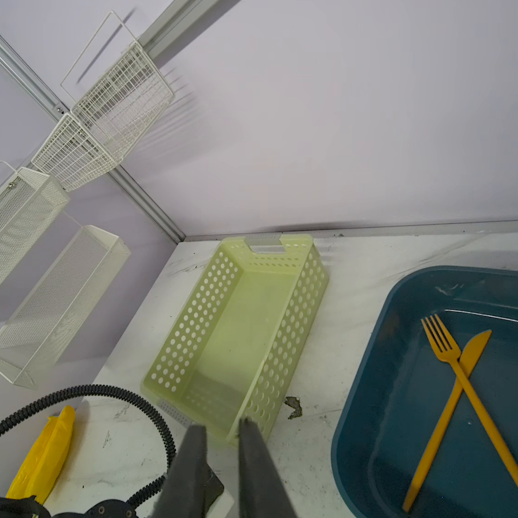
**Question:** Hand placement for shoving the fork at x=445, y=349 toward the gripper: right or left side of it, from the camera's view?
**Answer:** right

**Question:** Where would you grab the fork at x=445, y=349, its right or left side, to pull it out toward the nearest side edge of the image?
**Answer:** right

